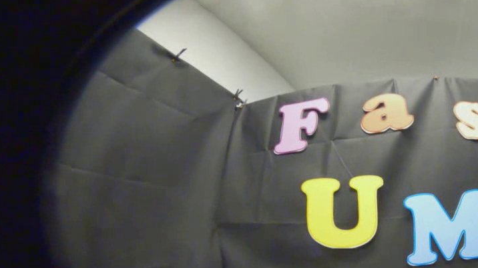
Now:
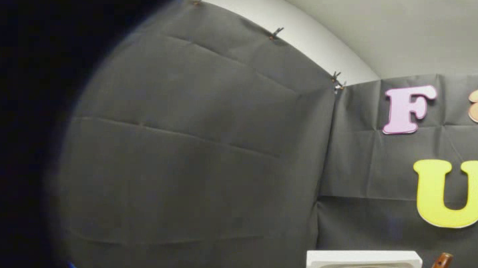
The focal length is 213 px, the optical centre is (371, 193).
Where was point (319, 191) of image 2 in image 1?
[217, 218]
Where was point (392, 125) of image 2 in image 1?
[282, 144]
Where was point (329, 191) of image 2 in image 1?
[226, 218]
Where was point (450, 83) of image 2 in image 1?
[347, 93]
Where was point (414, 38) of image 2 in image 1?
[330, 49]
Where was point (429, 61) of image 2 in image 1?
[344, 72]
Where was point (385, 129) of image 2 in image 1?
[276, 149]
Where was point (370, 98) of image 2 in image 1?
[265, 116]
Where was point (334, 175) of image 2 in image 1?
[229, 200]
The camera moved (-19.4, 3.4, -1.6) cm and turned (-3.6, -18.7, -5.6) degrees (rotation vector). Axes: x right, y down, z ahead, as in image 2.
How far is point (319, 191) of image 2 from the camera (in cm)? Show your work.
Match in image 1: (217, 218)
Lens distortion: too large to triangulate
Depth ≈ 114.8 cm
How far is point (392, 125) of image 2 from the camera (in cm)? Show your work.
Match in image 1: (282, 144)
Lens distortion: too large to triangulate
Depth ≈ 108.6 cm
